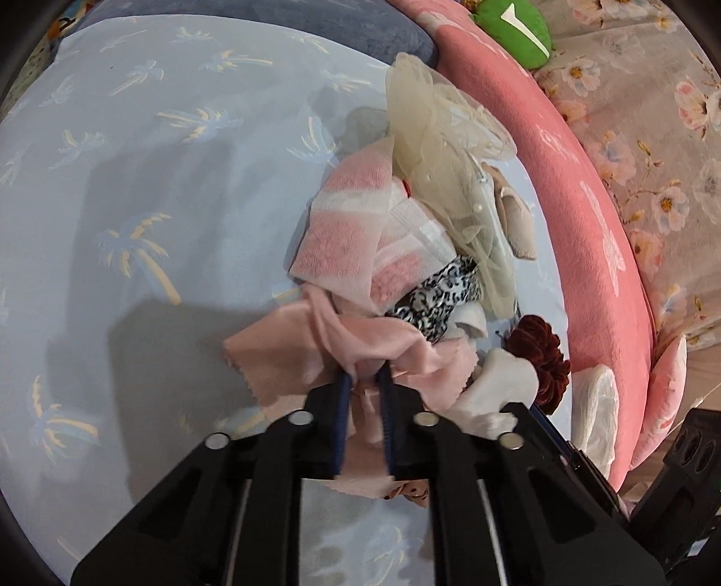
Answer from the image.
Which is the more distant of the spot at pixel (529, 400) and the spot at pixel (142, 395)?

the spot at pixel (529, 400)

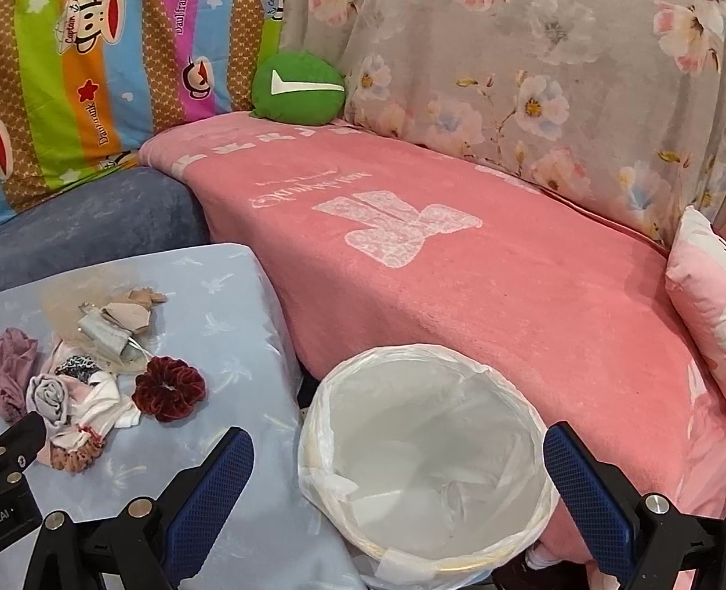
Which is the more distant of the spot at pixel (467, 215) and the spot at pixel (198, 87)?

the spot at pixel (198, 87)

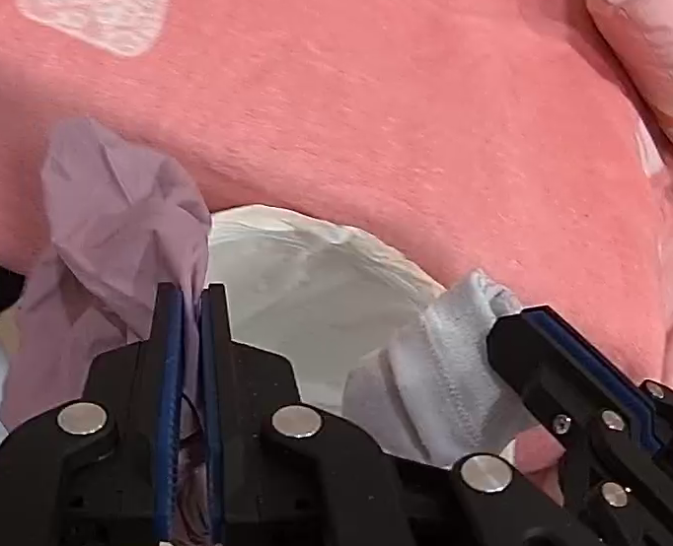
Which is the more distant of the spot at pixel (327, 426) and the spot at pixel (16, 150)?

the spot at pixel (16, 150)

